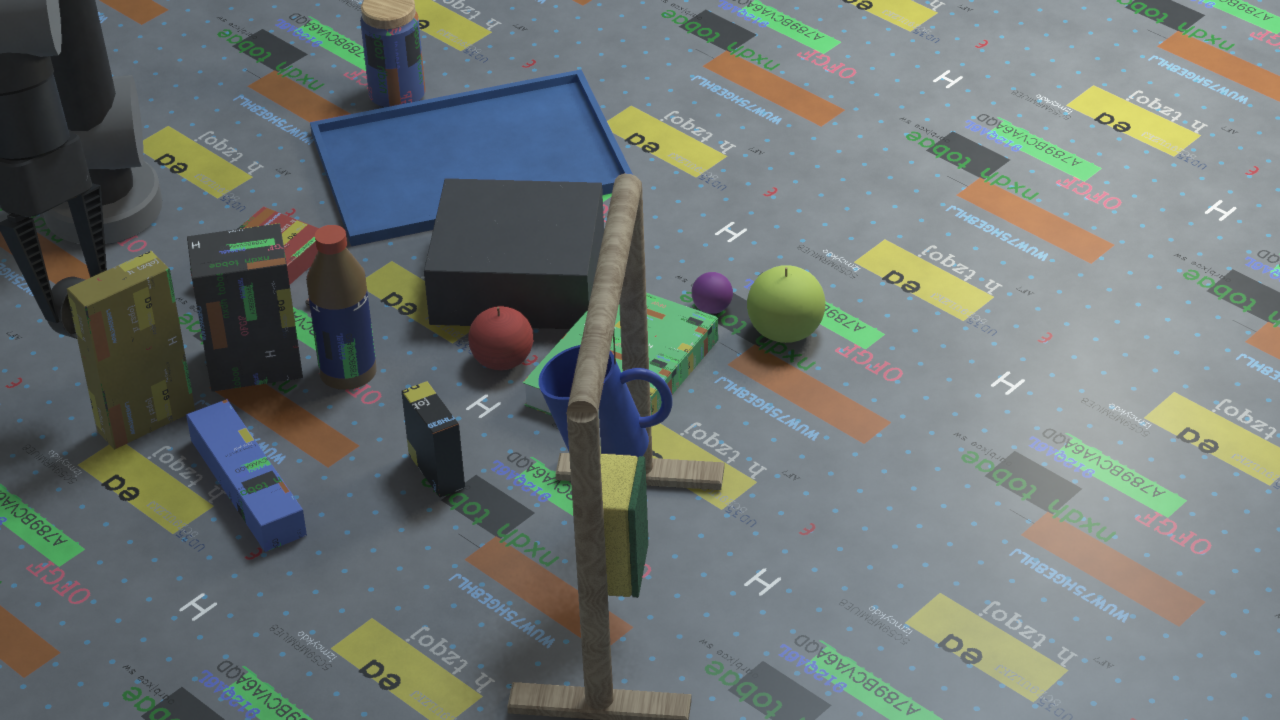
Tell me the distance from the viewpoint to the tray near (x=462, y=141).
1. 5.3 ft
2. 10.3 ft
2. 10.3 ft

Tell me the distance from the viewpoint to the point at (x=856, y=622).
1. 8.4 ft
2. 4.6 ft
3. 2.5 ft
1. 8.4 ft

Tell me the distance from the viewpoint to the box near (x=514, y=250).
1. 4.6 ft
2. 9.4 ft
2. 9.4 ft

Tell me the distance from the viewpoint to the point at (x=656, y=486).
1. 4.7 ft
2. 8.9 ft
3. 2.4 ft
2. 8.9 ft

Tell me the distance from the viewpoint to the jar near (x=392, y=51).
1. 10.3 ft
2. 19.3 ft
1. 10.3 ft

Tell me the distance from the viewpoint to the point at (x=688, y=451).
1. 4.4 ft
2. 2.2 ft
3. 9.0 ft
3. 9.0 ft

